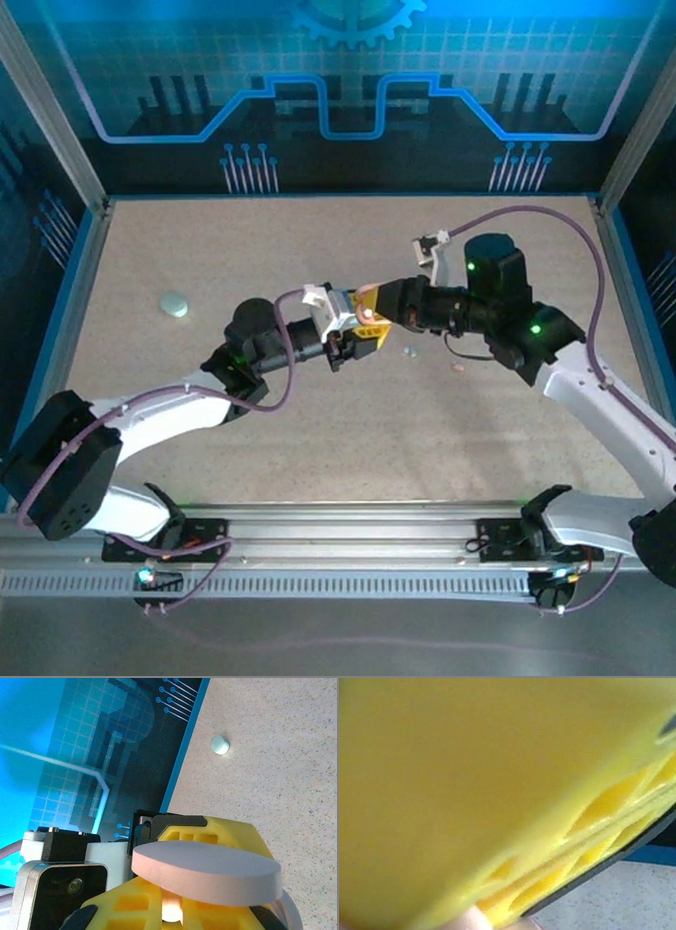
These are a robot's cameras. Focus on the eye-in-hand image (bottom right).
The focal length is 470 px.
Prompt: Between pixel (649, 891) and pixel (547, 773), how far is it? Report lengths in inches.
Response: That's roughly 22 inches.

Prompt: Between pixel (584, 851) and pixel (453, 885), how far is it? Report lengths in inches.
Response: That's roughly 1 inch.

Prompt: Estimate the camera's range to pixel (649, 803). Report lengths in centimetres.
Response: Approximately 7 centimetres.

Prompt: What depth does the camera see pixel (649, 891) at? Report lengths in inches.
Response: Depth: 22 inches.

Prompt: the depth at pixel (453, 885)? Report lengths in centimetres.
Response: 4 centimetres from the camera.

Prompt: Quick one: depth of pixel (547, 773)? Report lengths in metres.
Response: 0.04 metres from the camera.

